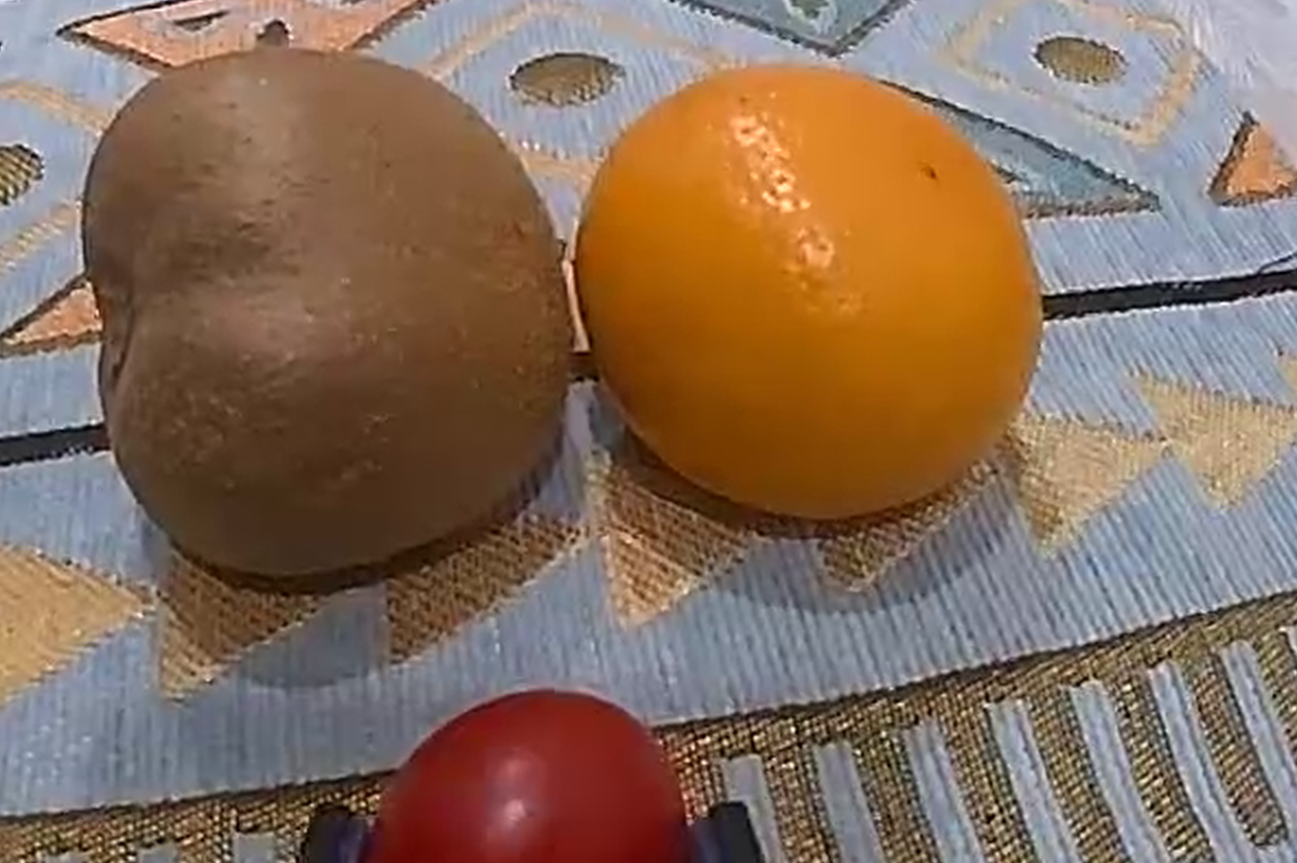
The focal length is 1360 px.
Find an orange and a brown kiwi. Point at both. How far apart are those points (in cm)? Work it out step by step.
Orange: pixel (811, 294), depth ~ 14.0 cm
Brown kiwi: pixel (325, 316), depth ~ 13.2 cm
Gap in the image plane ~ 5.0 cm
Depth gap = 14.0 - 13.2 = 0.8 cm
Distance = sqrt(gap in the image plane**2 + depth gap**2) = sqrt(5.0**2 + 0.8**2) = 5.1 cm
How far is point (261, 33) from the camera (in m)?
0.236
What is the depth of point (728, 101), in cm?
14.8
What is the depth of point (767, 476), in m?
0.151
